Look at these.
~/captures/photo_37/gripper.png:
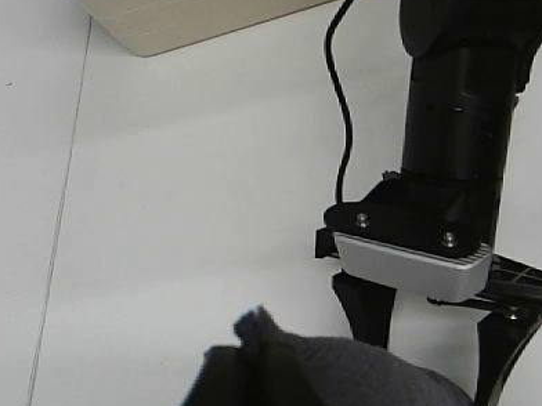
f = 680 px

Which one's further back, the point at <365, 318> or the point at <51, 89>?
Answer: The point at <51, 89> is further.
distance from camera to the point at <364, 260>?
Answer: Depth: 36 cm.
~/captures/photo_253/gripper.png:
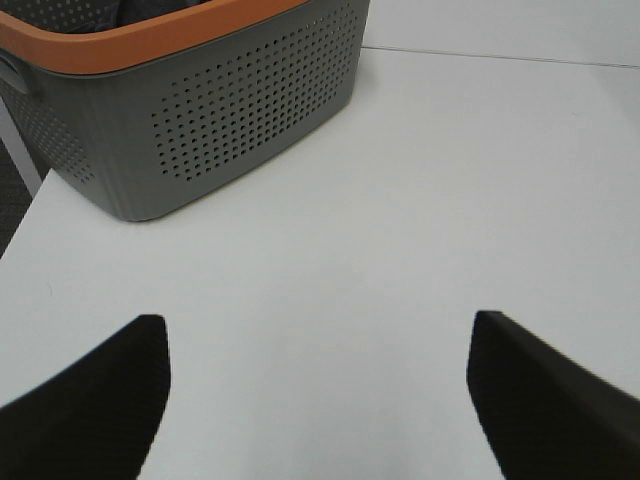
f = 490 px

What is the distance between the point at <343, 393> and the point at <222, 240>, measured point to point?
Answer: Roughly 18 cm.
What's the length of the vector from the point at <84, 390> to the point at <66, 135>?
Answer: I get 37 cm.
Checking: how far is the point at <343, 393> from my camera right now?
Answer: Depth: 37 cm.
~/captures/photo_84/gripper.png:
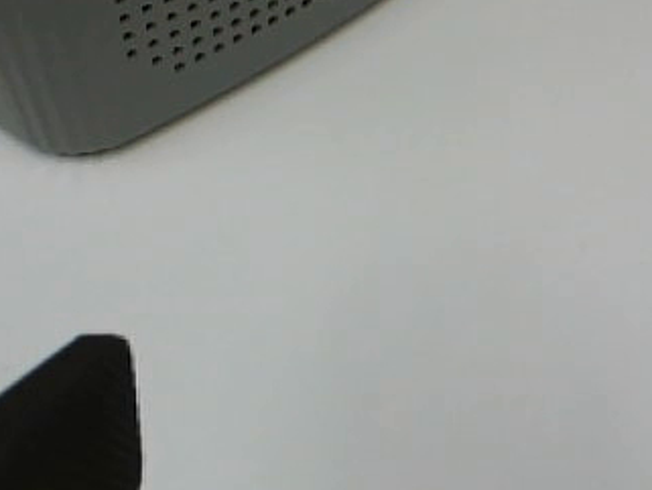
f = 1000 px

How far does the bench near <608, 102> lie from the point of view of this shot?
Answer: The camera is 49 cm from the bench near <608, 102>.
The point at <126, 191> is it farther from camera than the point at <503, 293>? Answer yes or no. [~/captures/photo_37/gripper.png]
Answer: Yes
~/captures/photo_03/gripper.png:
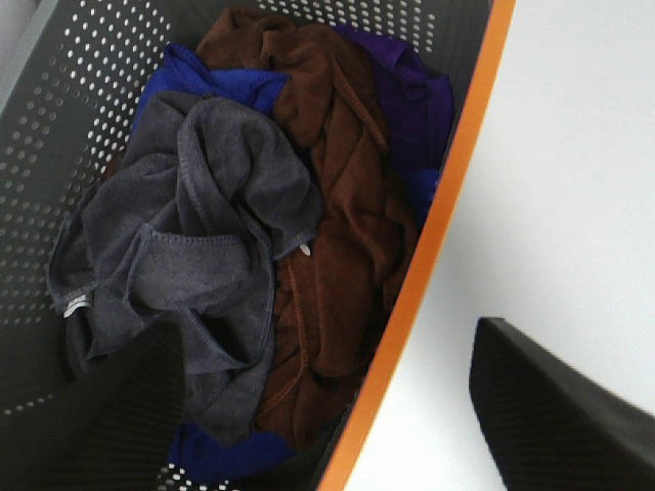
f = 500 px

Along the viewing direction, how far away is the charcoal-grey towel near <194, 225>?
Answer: Estimated at 34 cm.
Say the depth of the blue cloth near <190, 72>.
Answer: About 37 cm from the camera.
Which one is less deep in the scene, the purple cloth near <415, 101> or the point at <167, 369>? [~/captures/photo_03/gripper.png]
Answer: The point at <167, 369> sits closer.
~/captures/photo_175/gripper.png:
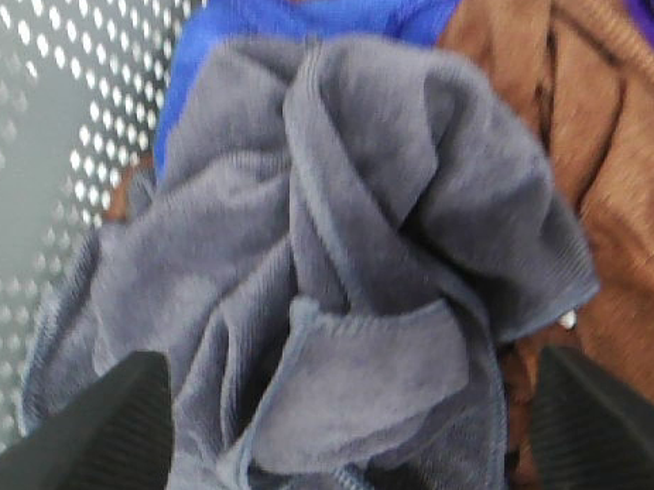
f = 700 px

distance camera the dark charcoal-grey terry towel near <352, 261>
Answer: It's roughly 22 cm from the lens.
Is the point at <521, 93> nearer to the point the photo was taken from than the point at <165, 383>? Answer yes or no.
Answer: No
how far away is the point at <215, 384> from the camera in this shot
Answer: About 22 cm.
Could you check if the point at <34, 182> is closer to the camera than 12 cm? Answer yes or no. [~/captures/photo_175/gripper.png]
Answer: No
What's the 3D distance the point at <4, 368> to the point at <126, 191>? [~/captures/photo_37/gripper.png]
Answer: Best guess: 19 cm.
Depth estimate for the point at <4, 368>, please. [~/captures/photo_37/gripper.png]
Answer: Roughly 60 cm from the viewpoint.
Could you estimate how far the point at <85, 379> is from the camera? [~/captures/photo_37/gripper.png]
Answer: Roughly 57 cm.
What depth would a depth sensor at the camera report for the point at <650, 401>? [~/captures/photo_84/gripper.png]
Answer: Roughly 39 cm from the viewpoint.
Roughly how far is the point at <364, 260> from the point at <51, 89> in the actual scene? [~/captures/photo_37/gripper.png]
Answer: Roughly 48 cm.
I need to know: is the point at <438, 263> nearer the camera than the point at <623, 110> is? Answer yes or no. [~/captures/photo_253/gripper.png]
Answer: Yes
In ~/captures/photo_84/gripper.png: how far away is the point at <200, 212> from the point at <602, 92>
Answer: 21 cm or so.
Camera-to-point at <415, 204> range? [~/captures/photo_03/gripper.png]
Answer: Roughly 36 cm from the viewpoint.
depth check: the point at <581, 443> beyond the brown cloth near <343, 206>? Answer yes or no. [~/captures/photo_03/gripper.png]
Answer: No
